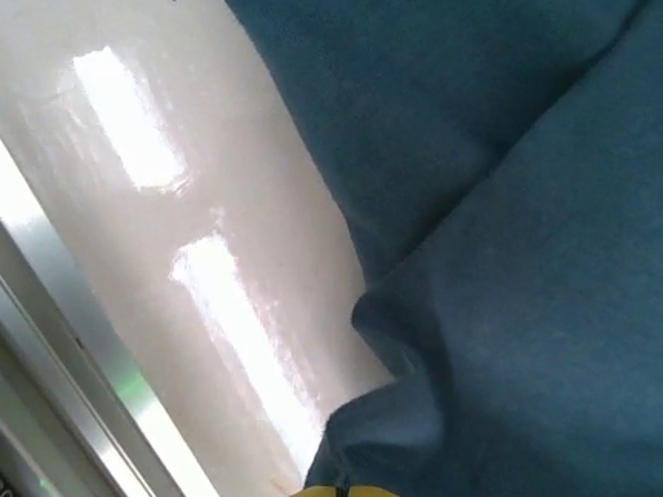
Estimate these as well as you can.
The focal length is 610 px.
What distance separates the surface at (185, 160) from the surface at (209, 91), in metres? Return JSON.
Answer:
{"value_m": 0.014}
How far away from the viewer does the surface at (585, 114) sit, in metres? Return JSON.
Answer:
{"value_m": 0.107}
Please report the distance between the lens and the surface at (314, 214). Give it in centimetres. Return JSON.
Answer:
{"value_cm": 12.5}
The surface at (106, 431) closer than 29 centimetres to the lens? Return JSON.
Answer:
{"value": true}
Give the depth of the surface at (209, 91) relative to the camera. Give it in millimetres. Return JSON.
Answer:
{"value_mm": 117}
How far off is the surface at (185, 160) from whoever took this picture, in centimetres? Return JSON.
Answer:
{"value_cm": 12.1}
